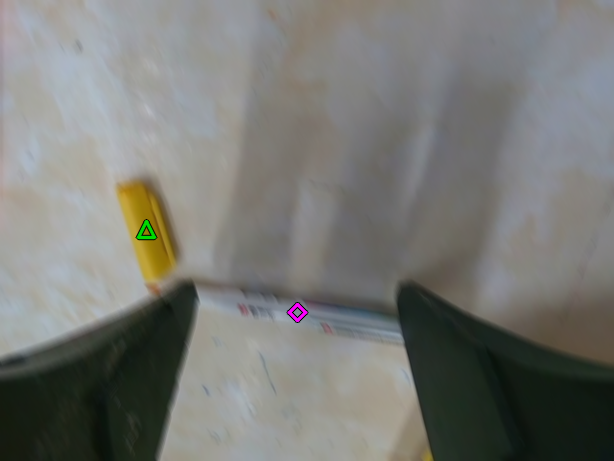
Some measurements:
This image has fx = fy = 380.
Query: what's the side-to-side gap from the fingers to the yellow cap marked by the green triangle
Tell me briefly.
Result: 6.2 cm to the left, approximately.
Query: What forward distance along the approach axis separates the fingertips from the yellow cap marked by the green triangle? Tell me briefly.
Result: 2.0 cm along the approach axis.
